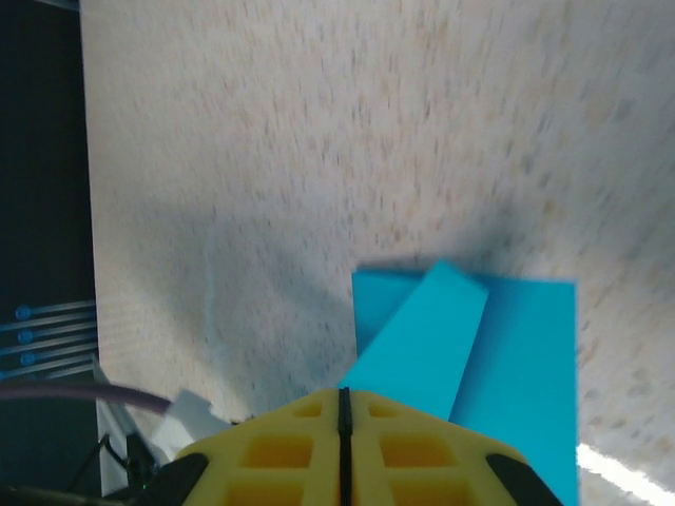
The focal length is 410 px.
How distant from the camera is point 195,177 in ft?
1.039

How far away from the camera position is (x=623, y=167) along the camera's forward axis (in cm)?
11.2

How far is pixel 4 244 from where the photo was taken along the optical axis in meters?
0.571

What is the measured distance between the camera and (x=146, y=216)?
1.353ft

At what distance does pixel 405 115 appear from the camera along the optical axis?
0.541ft

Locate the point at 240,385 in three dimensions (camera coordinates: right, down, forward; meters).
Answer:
(-0.070, 0.091, 0.292)

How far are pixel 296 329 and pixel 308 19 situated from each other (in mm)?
162

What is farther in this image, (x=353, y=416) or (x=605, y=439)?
(x=605, y=439)

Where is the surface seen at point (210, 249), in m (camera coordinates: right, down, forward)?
(-0.096, -0.006, 0.309)

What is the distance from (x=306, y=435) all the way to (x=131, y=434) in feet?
1.824

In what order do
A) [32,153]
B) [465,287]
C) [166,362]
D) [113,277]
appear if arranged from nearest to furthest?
[465,287]
[166,362]
[113,277]
[32,153]

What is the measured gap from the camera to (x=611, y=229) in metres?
0.116

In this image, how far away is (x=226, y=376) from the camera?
30.9cm

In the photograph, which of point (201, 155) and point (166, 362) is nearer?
point (201, 155)

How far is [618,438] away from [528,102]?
0.104m

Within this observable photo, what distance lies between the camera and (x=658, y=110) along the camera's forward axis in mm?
105

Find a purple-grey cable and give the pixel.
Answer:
[74,392]

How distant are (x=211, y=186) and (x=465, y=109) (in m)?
0.205
